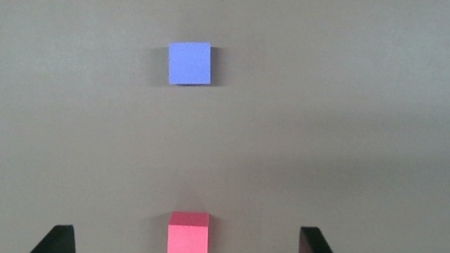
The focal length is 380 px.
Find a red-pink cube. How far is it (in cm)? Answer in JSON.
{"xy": [188, 238], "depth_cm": 58.1}
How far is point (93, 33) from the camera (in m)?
0.616
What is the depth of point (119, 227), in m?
0.635
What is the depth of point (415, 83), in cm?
62.1
